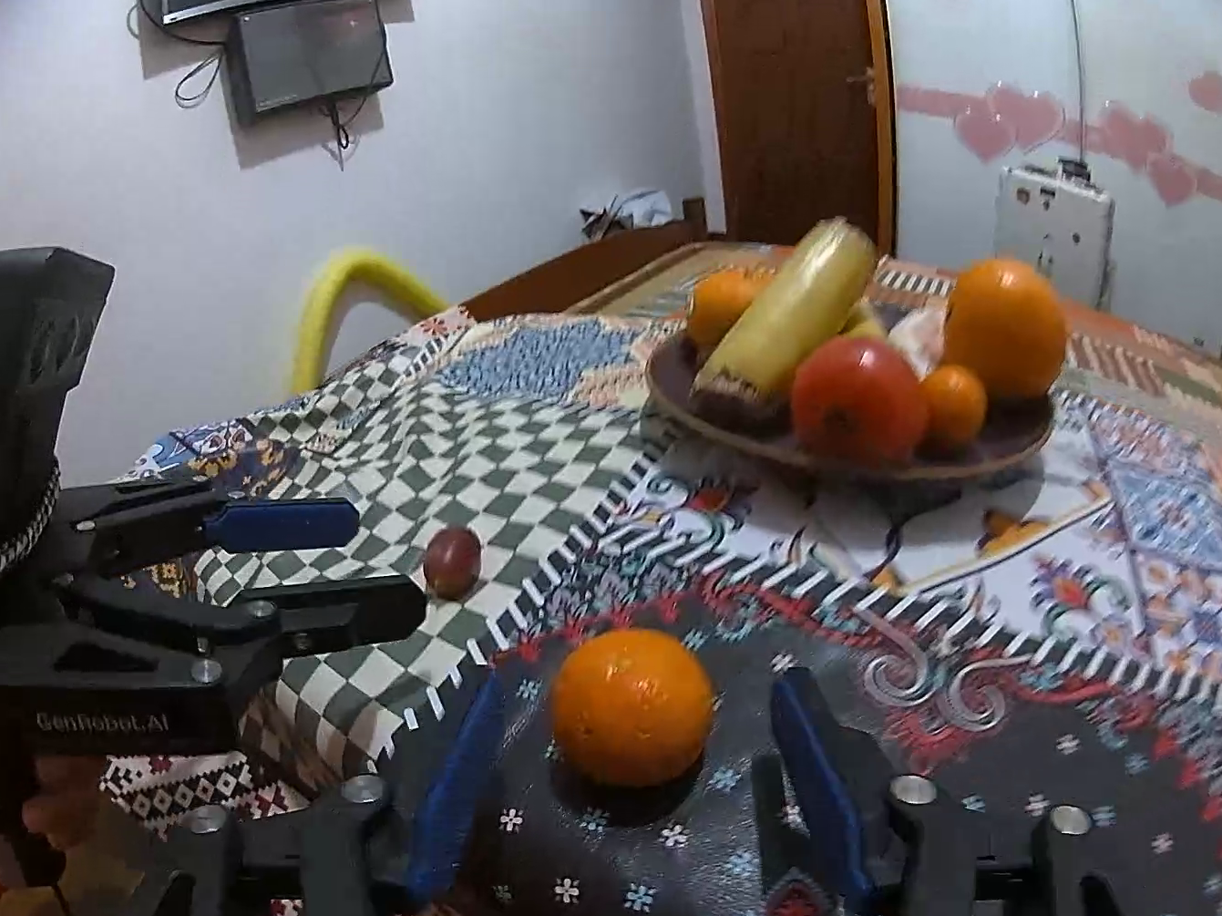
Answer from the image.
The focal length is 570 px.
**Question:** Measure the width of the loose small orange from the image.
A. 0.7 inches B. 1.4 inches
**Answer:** B

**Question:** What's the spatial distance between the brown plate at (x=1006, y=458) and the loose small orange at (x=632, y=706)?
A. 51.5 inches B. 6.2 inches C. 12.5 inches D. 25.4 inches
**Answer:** B

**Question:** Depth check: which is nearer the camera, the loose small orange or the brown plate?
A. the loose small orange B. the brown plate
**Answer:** A

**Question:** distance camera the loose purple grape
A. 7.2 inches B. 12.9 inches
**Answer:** A

